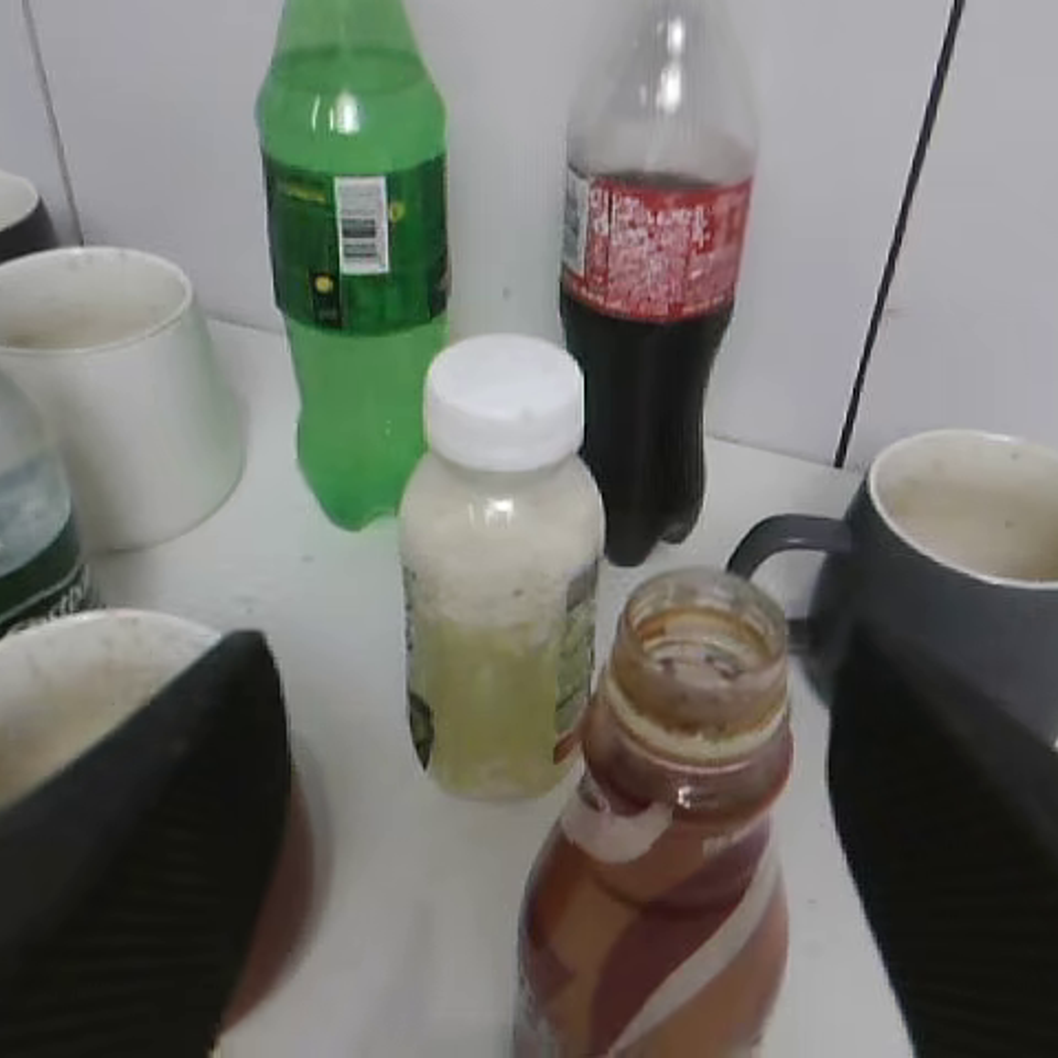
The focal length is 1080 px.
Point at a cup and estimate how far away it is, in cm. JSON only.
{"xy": [977, 549], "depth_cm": 36.4}
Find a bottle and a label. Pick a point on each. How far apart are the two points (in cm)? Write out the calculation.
Bottle: pixel (349, 109), depth ~ 33.0 cm
Label: pixel (360, 258), depth ~ 35.2 cm
Difference across the image ~ 4.1 cm
Depth difference = 35.2 - 33.0 = 2.2 cm
Straight-line distance = sqrt(difference across the image**2 + depth difference**2) = sqrt(4.1**2 + 2.2**2) = 4.7 cm
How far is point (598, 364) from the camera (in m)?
0.373
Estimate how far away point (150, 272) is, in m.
0.417
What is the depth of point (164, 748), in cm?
9.0
